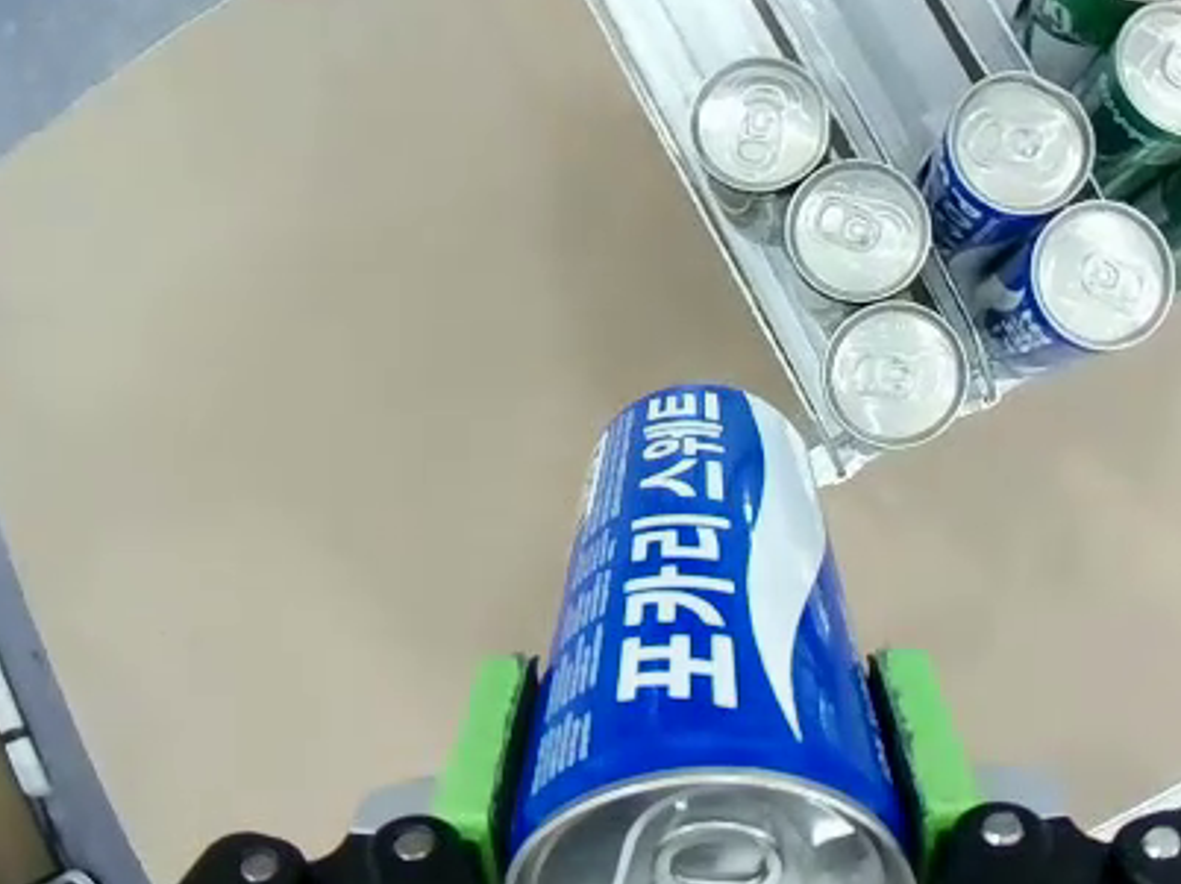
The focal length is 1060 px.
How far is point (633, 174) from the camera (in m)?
0.506
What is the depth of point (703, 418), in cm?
19.2
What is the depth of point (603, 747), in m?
0.111
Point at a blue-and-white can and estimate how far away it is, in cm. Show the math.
Pixel: (1088, 286)
Opposite edges: (1045, 227), (1107, 351)
Size in pixels = √((1107 - 1045)² + (351 - 227)²) = 139 px
Real size ≈ 4.7 cm
Distance from the camera = focal length × real size / size in pixels = 1060 × 4.7 / 139 = 35.8 cm
